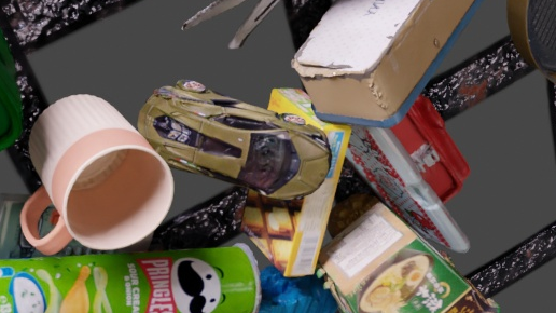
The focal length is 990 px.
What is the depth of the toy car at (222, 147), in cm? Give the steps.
Endpoints: (140, 109), (326, 177)
True span ≈ 15.7 cm
Span in pixels = √((326 - 140)² + (177 - 109)²) = 198 px
Distance = focal length × true span / span in pixels = 990 × 15.7 / 198 = 78.5 cm
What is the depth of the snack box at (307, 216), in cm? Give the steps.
Endpoints: (310, 98), (272, 264)
True span ≈ 14.4 cm
Span in pixels = √((310 - 272)² + (264 - 98)²) = 170 px
Distance = focal length × true span / span in pixels = 990 × 14.4 / 170 = 83.9 cm
